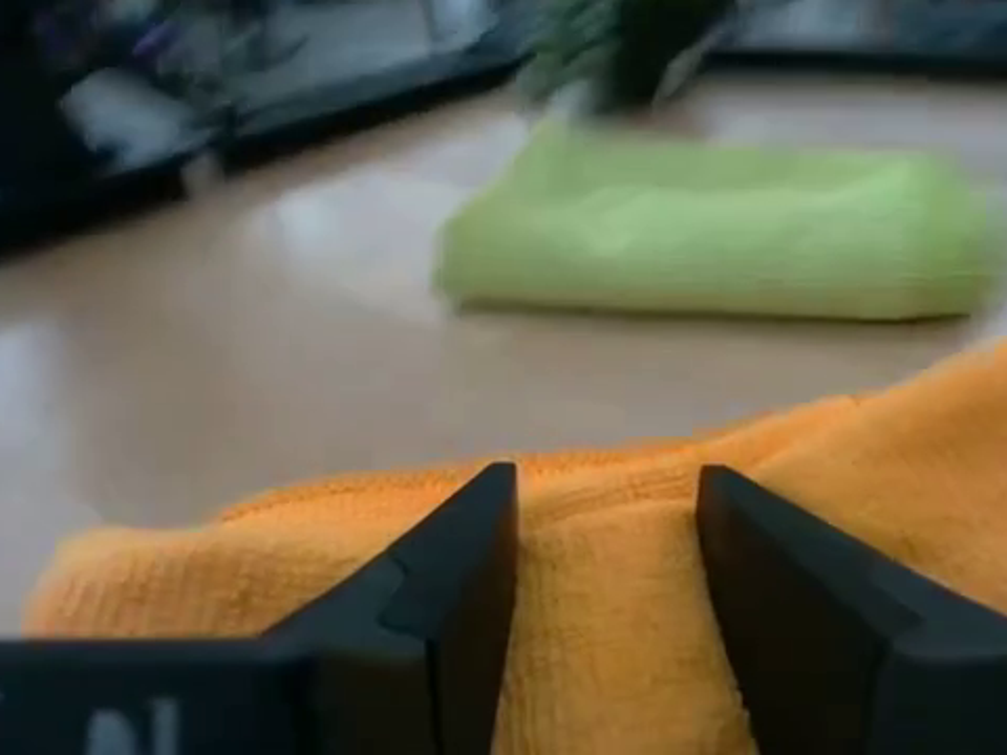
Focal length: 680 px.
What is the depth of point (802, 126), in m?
0.331
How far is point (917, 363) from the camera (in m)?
0.163
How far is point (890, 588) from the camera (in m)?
0.066
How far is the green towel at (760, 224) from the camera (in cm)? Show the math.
Actual span: about 15.0 cm
Endpoints: (463, 210), (1002, 237)
Apparent span = sqrt((1002 - 463)^2 + (237 - 210)^2) = 540 px
Distance = focal length * actual span / apparent span = 680 * 15.0 / 540 = 18.9 cm
